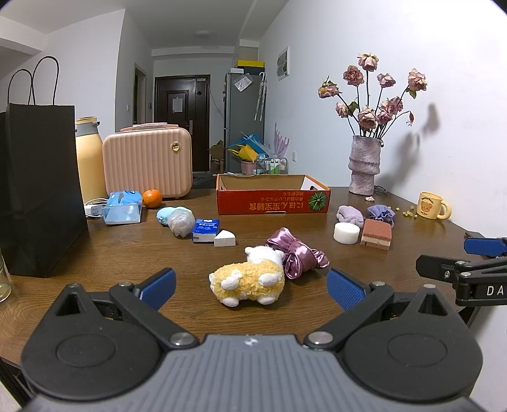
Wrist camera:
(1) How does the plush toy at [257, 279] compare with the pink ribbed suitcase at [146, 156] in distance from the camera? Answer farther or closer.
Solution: Closer.
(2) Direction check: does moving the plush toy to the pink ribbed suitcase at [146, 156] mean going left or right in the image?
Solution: Left.
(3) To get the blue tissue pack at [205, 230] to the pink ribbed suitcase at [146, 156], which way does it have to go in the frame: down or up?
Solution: Up.
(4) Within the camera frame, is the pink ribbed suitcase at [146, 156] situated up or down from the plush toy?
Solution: Up.
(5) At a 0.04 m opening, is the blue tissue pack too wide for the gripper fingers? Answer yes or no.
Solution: Yes.
